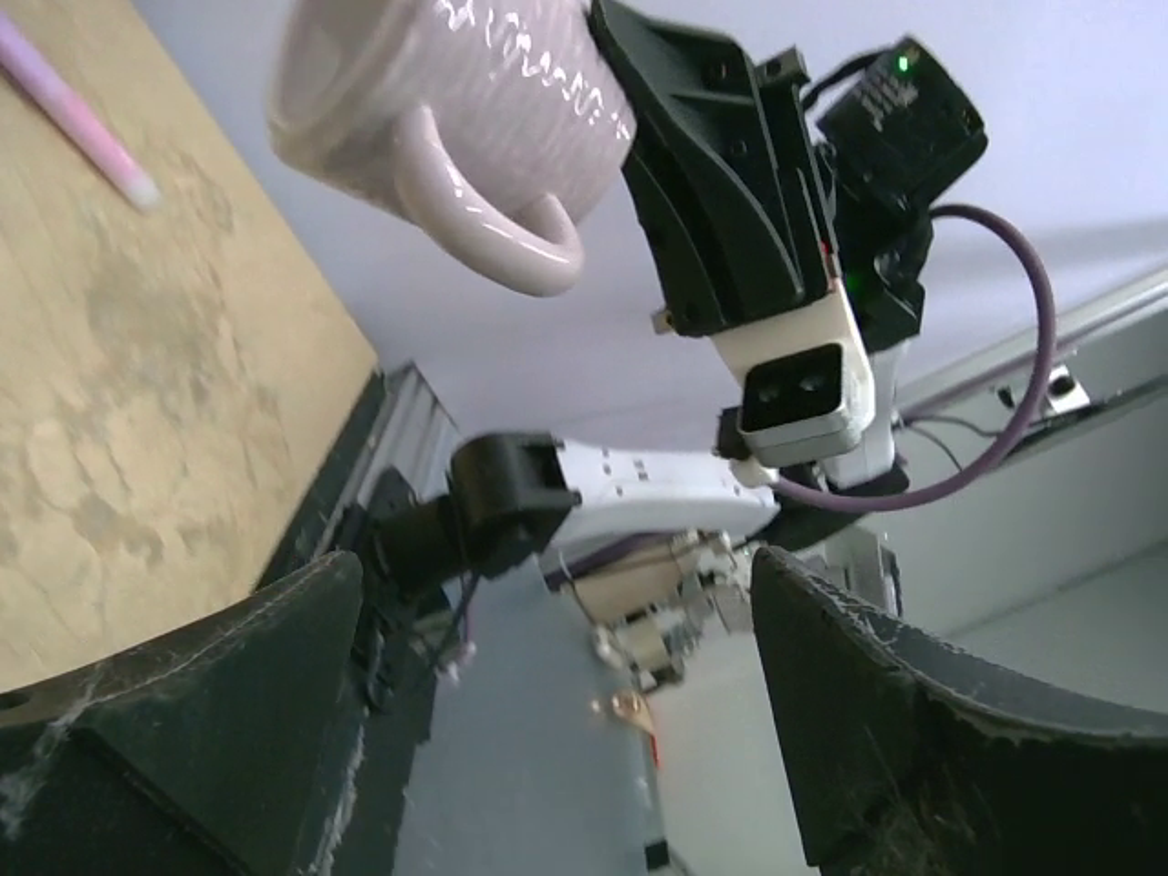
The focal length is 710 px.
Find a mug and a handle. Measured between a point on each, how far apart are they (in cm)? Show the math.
Mug: pixel (477, 119), depth ~ 19.4 cm
Handle: pixel (537, 260), depth ~ 20.2 cm
Gap across the image ~ 4.0 cm
Depth gap = 20.2 - 19.4 = 0.8 cm
Total distance = sqrt(gap across the image**2 + depth gap**2) = sqrt(4.0**2 + 0.8**2) = 4.1 cm
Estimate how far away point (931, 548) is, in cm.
279.8
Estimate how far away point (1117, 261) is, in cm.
76.5
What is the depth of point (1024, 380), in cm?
79.3
